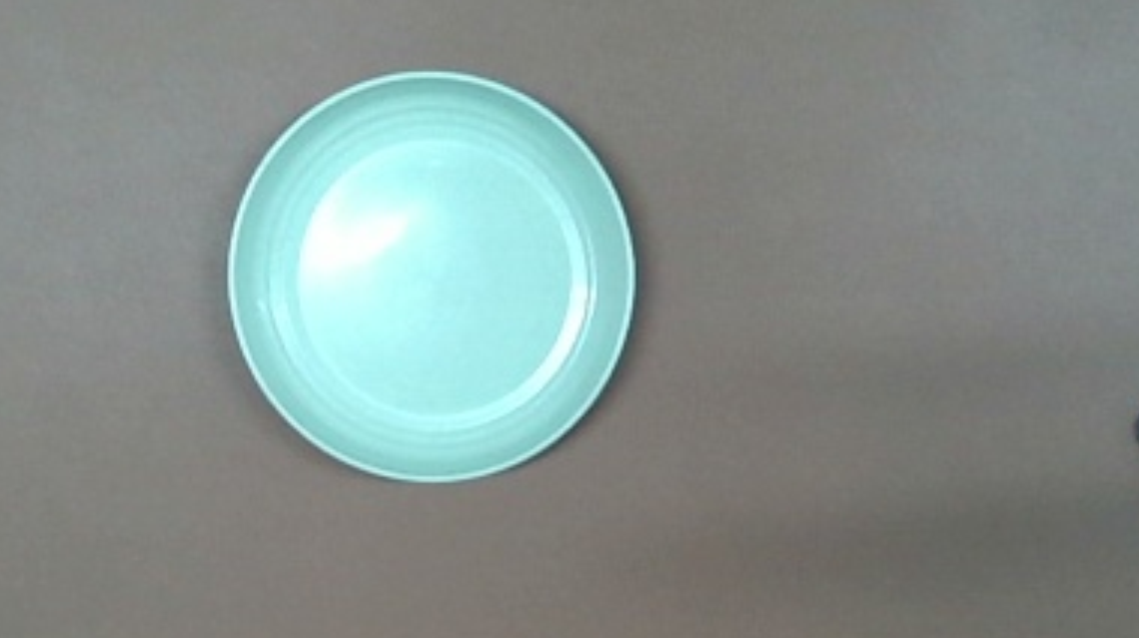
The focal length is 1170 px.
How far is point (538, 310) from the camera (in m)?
0.589
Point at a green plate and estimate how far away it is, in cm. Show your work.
Location: (433, 268)
Opposite edges: (431, 73), (431, 480)
Apparent span = 480 − 73 = 407 px
Real span ≈ 19.9 cm
Distance from the camera = focal length × real span / apparent span = 1170 × 19.9 / 407 = 57.2 cm
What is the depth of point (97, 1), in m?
0.573
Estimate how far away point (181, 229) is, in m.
0.591
